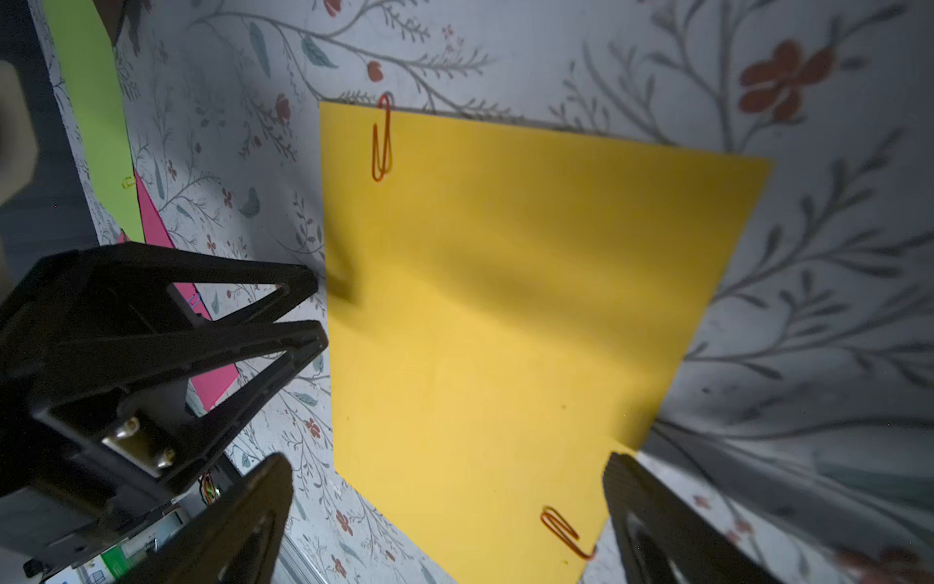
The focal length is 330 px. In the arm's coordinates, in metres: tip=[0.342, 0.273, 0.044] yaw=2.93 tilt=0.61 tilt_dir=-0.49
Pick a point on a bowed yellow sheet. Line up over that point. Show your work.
Bowed yellow sheet: pixel (527, 262)
Going straight down, the gripper lands at: (508, 404)
Error right in the image ≈ 0.004 m
Error up in the image ≈ 0.052 m
Image right, in the arm's axes = (cos(yaw), sin(yaw)) = (cos(2.93), sin(2.93)) = (-0.978, 0.210)
Image up, in the arm's axes = (-sin(yaw), cos(yaw)) = (-0.210, -0.978)
Move = error right · image right + error up · image up = 0.004 · (-0.978, 0.210) + 0.052 · (-0.210, -0.978) = (-0.015, -0.050) m
Target = tip + move = (0.342, 0.273) + (-0.015, -0.050) = (0.327, 0.223) m
Distance to move = √((-0.015)² + (-0.050)²) = 0.052 m
Lined up before moving (within 0.02 m)? 0.052 ≥ 0.02, so no
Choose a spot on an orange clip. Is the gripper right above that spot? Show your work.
Orange clip: pixel (552, 520)
Going straight down, the gripper lands at: (508, 404)
Error right in the image ≈ 0.020 m
Error up in the image ≈ -0.042 m
Image right, in the arm's axes = (cos(yaw), sin(yaw)) = (cos(2.93), sin(2.93)) = (-0.978, 0.210)
Image up, in the arm's axes = (-sin(yaw), cos(yaw)) = (-0.210, -0.978)
Move = error right · image right + error up · image up = 0.020 · (-0.978, 0.210) + (-0.042) · (-0.210, -0.978) = (-0.011, 0.045) m
Target = tip + move = (0.342, 0.273) + (-0.011, 0.045) = (0.331, 0.318) m
Distance to move = √((-0.011)² + 0.045²) = 0.046 m
Lined up (within 0.02 m)? 0.046 ≥ 0.02, so no
